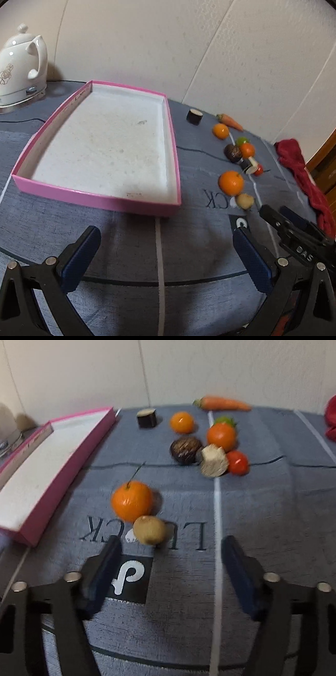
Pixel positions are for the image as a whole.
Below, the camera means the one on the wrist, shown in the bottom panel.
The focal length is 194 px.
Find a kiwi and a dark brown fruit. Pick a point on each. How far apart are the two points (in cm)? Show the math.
Kiwi: at (149, 529), depth ≈ 15.1 cm
Dark brown fruit: at (186, 450), depth ≈ 22.7 cm
Offset in the image plane ≈ 8.4 cm
Depth offset = 22.7 − 15.1 = 7.6 cm
Distance = √(offset in the image plane² + depth offset²) = √(8.4² + 7.6²) = 11.3 cm
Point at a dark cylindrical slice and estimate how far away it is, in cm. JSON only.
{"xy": [147, 418], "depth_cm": 31.0}
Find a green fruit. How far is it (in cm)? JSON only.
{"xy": [225, 421], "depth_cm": 25.5}
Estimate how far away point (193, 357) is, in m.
0.312
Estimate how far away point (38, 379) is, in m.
0.358
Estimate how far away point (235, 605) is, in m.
0.114
